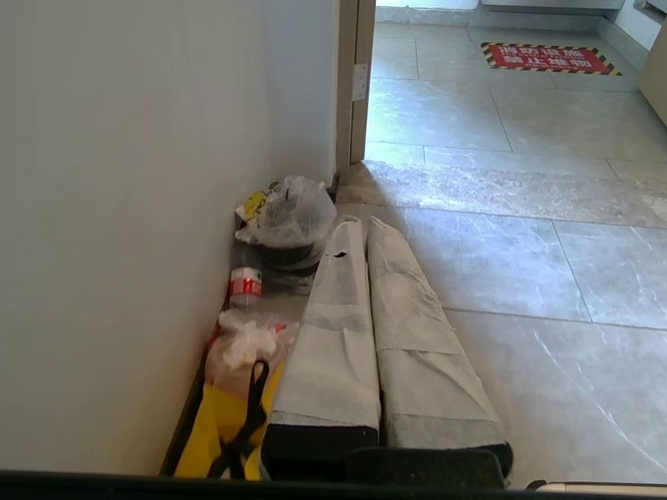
Measure the surface at (606, 196) to the surface at (577, 269), straight line. I need it in feet. Answer in a sentence.
The actual distance between the surface at (606, 196) and the surface at (577, 269) is close to 1.3 ft.
The surface at (630, 40) or the surface at (547, 346), farther from camera? Answer in a sentence.
Ranking the surface at (630, 40) and the surface at (547, 346) by depth, the farther comes out as the surface at (630, 40).
Seen from the camera, which is farther off, the surface at (448, 55) or the surface at (606, 196)? Answer in a sentence.
Seen from the camera, of the surface at (448, 55) and the surface at (606, 196) the further one is the surface at (448, 55).
Checking: how far is the surface at (5, 239) from my camera right now, in feet? Answer in a sentence.
The distance from the camera to the surface at (5, 239) comes out to 1.1 ft.
depth of the surface at (374, 142)
I need it in feet. Answer in a sentence.
The surface at (374, 142) is at a depth of 5.2 ft.
